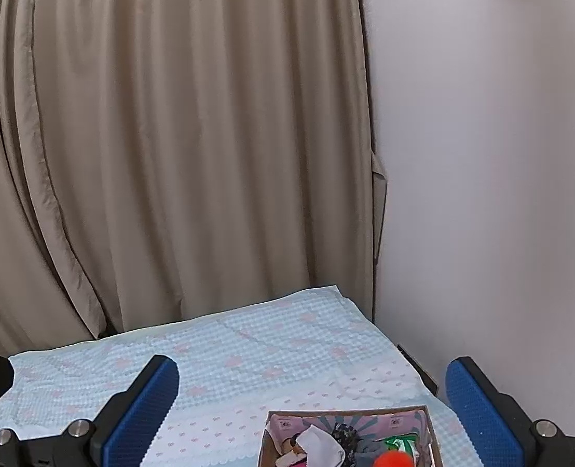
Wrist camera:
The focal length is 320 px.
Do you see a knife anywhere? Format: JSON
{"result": false}
In this photo, does the white wall @ (543, 174) lie less than 20 cm from the point the shot was taken from? Format: JSON
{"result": false}
40 cm — is the light blue checked cloth @ (226, 371) closer than that to the camera? Format: JSON
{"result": false}
I need to know which is nearer the camera, pixel (432, 156) or the beige curtain @ (127, 123). Format: JSON
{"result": "pixel (432, 156)"}
